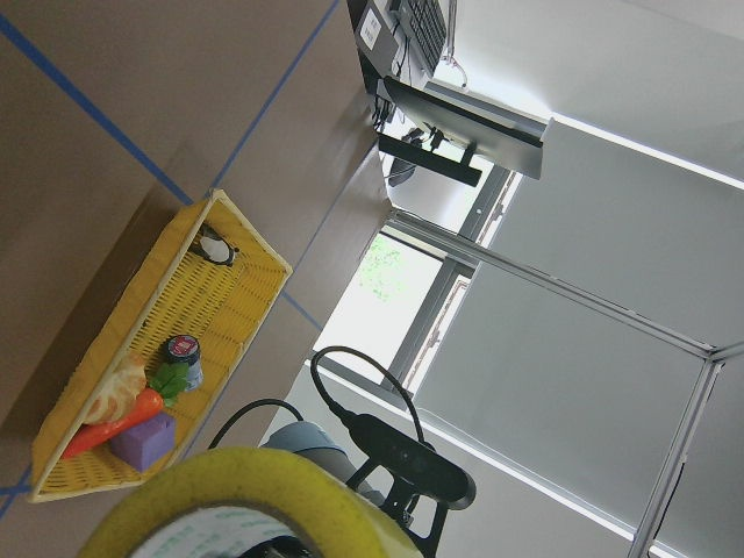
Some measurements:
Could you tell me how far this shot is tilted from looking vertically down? ~76 deg
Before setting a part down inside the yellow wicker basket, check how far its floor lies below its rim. ~66 mm
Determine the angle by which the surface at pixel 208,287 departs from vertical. ~86 deg
